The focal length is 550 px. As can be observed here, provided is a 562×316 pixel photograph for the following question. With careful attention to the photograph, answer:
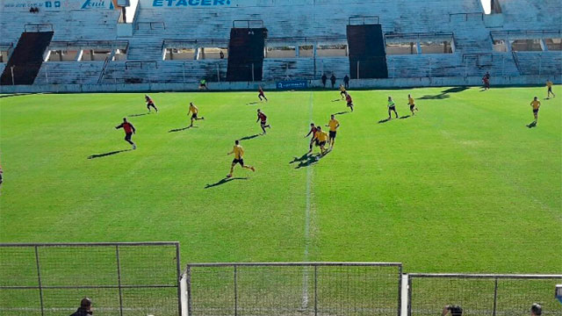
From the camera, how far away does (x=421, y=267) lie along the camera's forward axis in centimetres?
1161

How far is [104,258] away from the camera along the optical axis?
12.4m

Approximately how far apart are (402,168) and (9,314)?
535 inches

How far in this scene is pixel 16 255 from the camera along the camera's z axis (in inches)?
499

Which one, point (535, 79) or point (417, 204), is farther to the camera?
point (535, 79)

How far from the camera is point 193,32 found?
206 feet

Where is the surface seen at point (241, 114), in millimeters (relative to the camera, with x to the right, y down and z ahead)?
(-2369, -2635, 33219)

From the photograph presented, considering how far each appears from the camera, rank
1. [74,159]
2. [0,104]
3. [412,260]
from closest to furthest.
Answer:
[412,260] → [74,159] → [0,104]

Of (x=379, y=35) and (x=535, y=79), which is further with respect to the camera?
(x=379, y=35)

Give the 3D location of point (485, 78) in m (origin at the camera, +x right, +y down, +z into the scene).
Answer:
(16.35, -6.36, 43.88)

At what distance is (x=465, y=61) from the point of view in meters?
55.0

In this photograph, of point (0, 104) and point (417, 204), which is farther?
point (0, 104)

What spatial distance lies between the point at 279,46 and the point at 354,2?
12.6m

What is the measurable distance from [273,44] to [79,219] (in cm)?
4772

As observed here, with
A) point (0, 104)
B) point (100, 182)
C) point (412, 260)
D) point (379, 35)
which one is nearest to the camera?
point (412, 260)

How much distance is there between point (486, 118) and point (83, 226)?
74.4ft

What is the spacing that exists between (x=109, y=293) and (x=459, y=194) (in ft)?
34.8

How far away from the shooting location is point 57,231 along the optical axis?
1400 centimetres

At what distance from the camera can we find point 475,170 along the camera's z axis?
19141 millimetres

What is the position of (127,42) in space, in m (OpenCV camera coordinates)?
(-17.13, -12.91, 61.25)

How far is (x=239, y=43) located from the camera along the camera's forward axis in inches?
2376

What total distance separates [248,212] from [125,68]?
45946 millimetres

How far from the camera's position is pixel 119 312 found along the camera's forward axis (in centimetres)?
1007
